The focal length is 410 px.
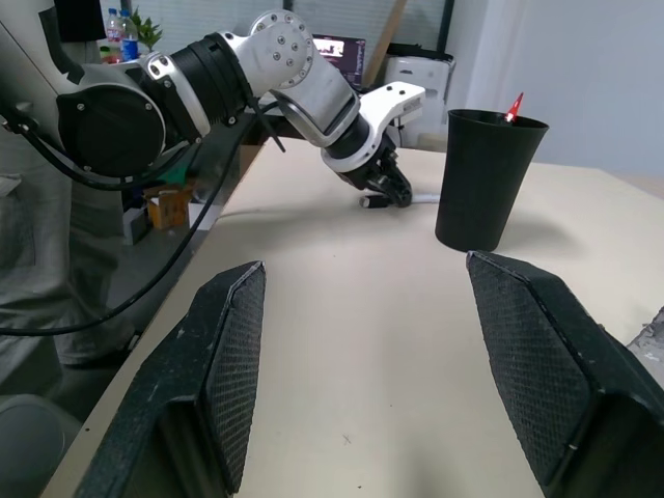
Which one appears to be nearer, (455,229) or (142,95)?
(142,95)

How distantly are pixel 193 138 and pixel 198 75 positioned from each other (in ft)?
0.149

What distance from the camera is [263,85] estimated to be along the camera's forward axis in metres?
0.320

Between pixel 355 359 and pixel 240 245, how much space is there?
16.1 centimetres

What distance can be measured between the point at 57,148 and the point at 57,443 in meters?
0.236

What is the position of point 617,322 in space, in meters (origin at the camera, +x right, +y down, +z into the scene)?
(0.204, 0.054, 0.288)

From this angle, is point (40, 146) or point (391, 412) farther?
point (40, 146)

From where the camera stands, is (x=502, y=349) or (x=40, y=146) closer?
(x=502, y=349)

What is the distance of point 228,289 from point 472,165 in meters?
0.302

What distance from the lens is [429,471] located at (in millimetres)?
178

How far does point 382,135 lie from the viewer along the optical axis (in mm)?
398

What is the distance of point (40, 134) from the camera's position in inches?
10.50

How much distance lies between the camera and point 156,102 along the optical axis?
28.8cm

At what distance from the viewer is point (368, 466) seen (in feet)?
0.582

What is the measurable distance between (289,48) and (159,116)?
0.114 m

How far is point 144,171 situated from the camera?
294mm

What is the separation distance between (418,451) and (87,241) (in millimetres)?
950

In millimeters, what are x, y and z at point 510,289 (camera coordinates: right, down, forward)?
(35, 9, 80)

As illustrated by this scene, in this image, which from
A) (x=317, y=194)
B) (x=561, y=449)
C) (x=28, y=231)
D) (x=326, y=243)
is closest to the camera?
(x=561, y=449)

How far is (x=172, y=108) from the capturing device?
0.293 m

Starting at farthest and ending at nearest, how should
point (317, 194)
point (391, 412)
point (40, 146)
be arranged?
point (317, 194) > point (40, 146) > point (391, 412)

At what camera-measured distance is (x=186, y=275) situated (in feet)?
0.994

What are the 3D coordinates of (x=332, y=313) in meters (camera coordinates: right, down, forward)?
(0.002, 0.045, 0.272)
